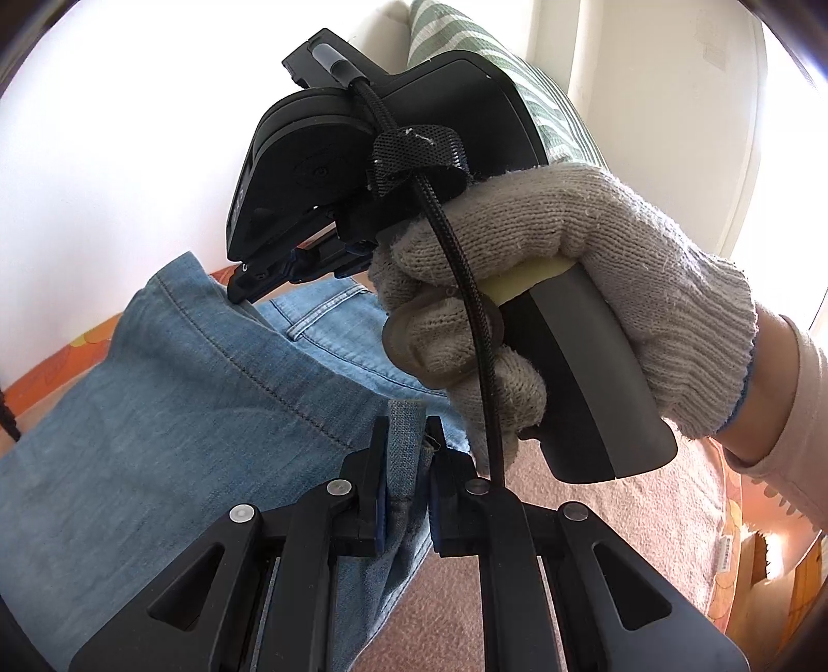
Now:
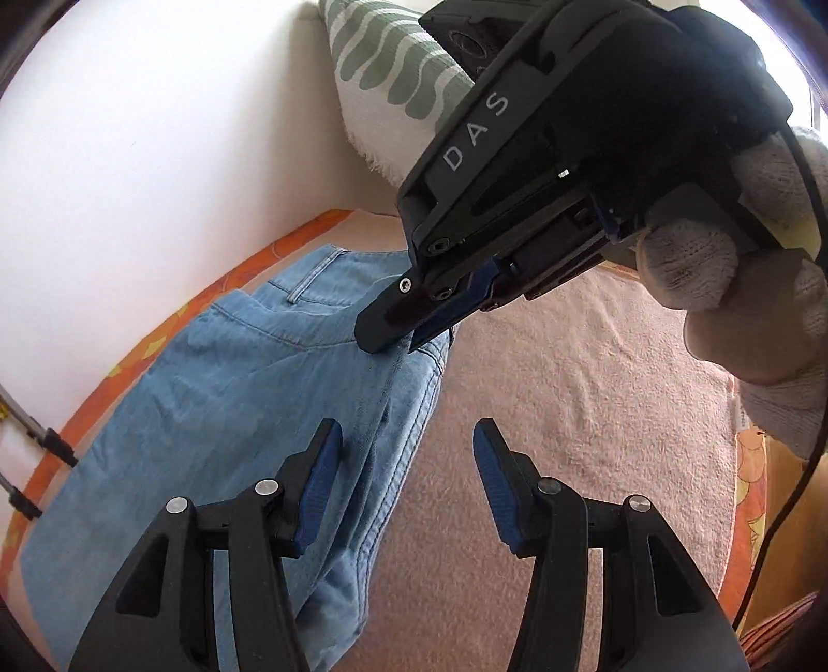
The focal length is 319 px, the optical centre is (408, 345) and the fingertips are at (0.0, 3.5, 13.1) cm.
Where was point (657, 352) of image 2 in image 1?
[665, 485]
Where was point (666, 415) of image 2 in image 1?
[661, 555]
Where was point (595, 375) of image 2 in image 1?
[607, 507]
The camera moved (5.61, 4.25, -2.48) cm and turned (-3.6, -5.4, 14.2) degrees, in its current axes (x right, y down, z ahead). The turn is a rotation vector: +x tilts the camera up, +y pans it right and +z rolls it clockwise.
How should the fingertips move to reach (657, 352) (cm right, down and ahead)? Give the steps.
Match in image 1: (665, 485)
Lens distortion: too large to triangulate
Depth by eye: about 18.1 cm
Right of the camera: about 18.3 cm
Down from the camera: about 0.5 cm
From the fingertips = (right, down, depth) - fingertips = (18.3, 0.5, 18.1) - (0.0, 3.5, 13.1) = (18.3, -3.0, 5.0) cm
Between the fingers? no
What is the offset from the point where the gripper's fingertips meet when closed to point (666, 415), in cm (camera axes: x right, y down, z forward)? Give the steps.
Match in image 1: (661, 555)
Lens distortion: too large to triangulate
Depth by eye: about 14.6 cm
Right of the camera: about 16.1 cm
Down from the camera: about 4.4 cm
From the fingertips = (right, down, depth) - fingertips = (16.1, 4.4, 14.6) - (0.0, 3.5, 13.1) = (16.1, 0.9, 1.5) cm
Between the fingers? no
